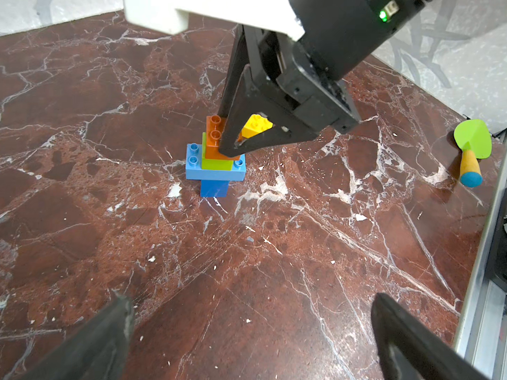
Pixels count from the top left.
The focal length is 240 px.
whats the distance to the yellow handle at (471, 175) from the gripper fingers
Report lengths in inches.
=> 17.0
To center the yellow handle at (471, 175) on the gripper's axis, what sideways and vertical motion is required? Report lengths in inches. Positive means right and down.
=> (13.2, 3.2)
